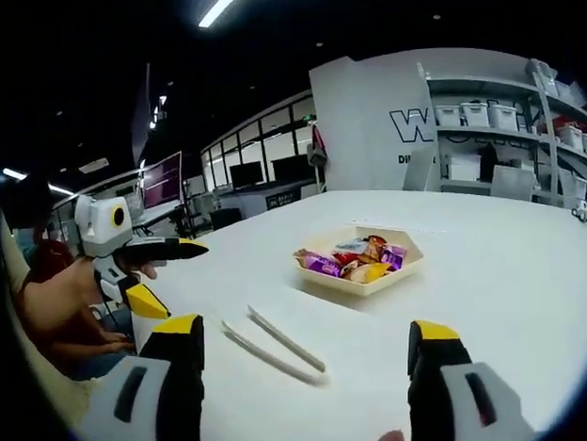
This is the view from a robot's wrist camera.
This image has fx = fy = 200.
The distance from the camera to the spot at pixel (134, 248) is 0.20m.
The straight-line distance between the spot at pixel (404, 131) and the spot at pixel (250, 133) is 3.69m.
The camera sees the spot at pixel (250, 133) at a depth of 4.62m.
Seen from the camera, the spot at pixel (383, 157) lies at a depth of 2.43m.
The spot at pixel (404, 131) lies at roughly 2.16m from the camera.
